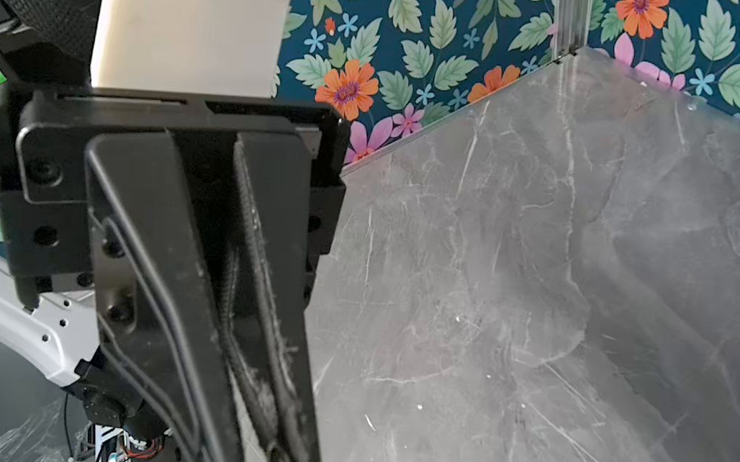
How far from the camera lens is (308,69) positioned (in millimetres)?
716

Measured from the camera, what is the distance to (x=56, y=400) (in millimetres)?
554

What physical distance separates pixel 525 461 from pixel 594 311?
0.539 ft

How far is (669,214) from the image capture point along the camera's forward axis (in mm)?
582

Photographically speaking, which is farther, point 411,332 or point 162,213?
point 411,332

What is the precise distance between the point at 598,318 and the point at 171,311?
0.494 meters

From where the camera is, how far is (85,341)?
1.263 feet

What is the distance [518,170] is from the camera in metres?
0.673

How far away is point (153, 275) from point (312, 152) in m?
0.071

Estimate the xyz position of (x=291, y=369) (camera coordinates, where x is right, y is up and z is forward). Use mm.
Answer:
(-17, -27, 99)

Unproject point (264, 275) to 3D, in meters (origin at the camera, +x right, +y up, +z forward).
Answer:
(-0.024, -0.010, 0.107)

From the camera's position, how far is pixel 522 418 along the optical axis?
1.507 ft

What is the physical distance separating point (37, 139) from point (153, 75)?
31mm

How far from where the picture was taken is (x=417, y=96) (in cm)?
82.6

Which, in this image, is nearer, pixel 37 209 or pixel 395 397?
pixel 37 209

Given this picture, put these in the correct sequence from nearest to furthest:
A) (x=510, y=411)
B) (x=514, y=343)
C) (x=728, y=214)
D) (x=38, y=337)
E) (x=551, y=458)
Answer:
(x=38, y=337) < (x=551, y=458) < (x=510, y=411) < (x=514, y=343) < (x=728, y=214)

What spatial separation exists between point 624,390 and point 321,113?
0.420 metres

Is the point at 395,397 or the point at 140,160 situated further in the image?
the point at 395,397

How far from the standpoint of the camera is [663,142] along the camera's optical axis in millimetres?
657

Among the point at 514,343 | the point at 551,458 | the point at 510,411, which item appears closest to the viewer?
the point at 551,458

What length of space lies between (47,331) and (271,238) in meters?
0.366

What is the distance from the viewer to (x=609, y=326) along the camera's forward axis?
50.6 centimetres

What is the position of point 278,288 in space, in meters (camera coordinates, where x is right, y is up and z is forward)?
(-0.021, -0.012, 0.107)
